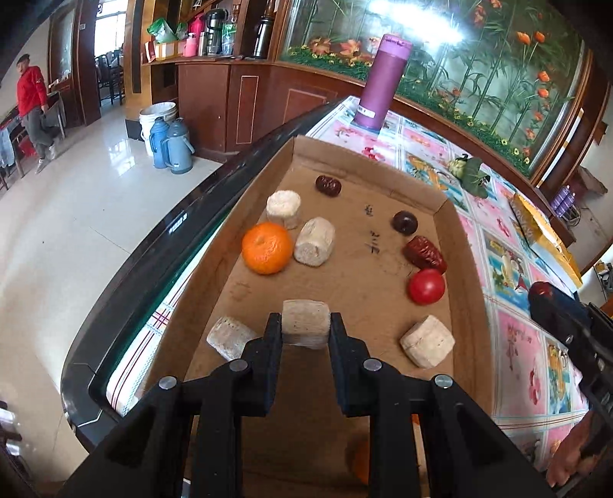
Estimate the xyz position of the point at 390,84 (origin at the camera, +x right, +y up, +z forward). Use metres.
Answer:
(0.166, 0.339, 0.348)

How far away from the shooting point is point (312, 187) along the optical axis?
0.808 feet

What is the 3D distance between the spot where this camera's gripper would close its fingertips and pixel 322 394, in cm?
5.0

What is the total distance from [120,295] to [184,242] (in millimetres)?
69

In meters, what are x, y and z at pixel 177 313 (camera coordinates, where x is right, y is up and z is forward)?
(-0.065, -0.028, 0.105)

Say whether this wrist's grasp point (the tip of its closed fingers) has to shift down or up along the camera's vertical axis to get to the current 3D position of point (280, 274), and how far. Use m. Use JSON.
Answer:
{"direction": "up", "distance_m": 0.023}

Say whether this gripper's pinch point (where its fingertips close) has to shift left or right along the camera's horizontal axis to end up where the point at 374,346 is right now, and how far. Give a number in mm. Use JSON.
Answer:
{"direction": "right", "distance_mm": 49}

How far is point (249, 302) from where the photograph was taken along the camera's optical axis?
0.154 metres

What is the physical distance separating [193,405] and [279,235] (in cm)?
11.7

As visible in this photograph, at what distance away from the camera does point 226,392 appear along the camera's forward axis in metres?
0.064

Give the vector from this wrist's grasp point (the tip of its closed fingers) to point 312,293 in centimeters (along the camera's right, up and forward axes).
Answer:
(0.5, 0.9, 3.7)

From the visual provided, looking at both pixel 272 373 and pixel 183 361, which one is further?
pixel 183 361

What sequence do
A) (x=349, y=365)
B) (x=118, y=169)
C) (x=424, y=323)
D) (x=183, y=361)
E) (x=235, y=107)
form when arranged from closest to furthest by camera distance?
1. (x=349, y=365)
2. (x=183, y=361)
3. (x=424, y=323)
4. (x=235, y=107)
5. (x=118, y=169)

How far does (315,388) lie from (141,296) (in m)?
0.135

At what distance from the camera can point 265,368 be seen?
81 millimetres

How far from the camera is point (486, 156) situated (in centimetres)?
99.1

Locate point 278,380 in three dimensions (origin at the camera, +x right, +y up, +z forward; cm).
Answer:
(-1.6, -7.3, 12.7)

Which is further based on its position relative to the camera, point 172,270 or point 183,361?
point 172,270

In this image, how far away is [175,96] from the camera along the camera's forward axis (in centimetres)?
140.1

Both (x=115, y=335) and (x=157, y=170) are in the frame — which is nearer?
(x=115, y=335)

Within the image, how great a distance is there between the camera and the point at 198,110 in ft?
3.929

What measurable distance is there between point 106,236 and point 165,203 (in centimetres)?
41.8

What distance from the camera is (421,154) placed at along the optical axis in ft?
1.370

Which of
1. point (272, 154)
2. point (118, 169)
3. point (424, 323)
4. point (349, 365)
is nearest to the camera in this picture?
point (349, 365)

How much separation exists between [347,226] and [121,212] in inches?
57.20

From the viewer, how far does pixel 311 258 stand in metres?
0.173

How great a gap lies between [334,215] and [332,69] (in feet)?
4.213
